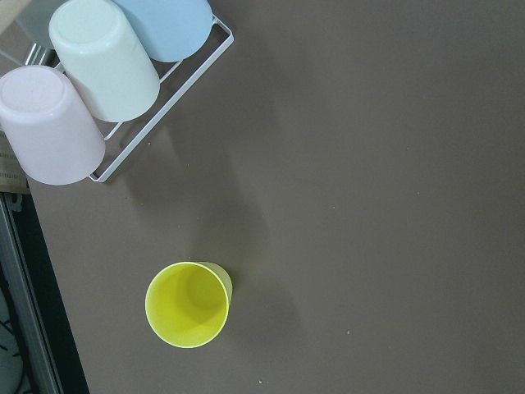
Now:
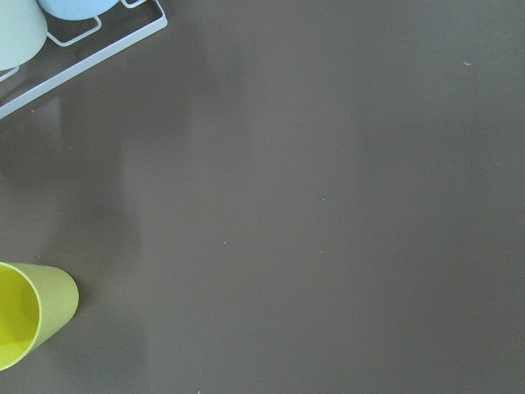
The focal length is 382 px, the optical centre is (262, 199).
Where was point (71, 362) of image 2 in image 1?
[239, 333]
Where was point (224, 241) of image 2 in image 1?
[334, 206]
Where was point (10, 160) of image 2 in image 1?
[143, 188]
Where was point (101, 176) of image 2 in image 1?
[219, 181]
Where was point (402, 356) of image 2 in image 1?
[513, 263]
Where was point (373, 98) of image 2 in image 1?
[428, 49]
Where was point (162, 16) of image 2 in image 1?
[230, 34]
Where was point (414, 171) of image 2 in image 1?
[482, 103]
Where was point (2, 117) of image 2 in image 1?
[127, 156]
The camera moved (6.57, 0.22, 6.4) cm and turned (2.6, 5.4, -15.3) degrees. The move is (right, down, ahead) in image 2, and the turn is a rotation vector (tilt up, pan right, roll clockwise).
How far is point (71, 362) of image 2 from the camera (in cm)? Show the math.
Same point in image 1: (239, 333)
Lens distortion: small
With the camera's turn undone = (239, 333) rotated by (-2.6, -5.4, 15.3) degrees = (164, 339)
Shift in x = 164 − 71 = 93 px
Pixels from centre = 164 − 262 = -98 px
Depth = (focal length × move right − pixels from centre × move ahead) / shift = (382 × 6.57 − (-98) × 6.4) / 93 = (2509.74 − (-627.2)) / 93 = 3136.94 / 93 = 33.7 cm
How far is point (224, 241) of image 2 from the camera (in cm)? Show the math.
Same point in image 1: (334, 206)
Lens distortion: small
With the camera's turn undone = (334, 206) rotated by (-2.6, -5.4, 15.3) degrees = (291, 237)
Shift in x = 291 − 224 = 67 px
Pixels from centre = 291 − 262 = 29 px
Depth = (focal length × move right − pixels from centre × move ahead) / shift = (382 × 6.57 − 29 × 6.4) / 67 = (2509.74 − 185.6) / 67 = 2324.14 / 67 = 34.7 cm
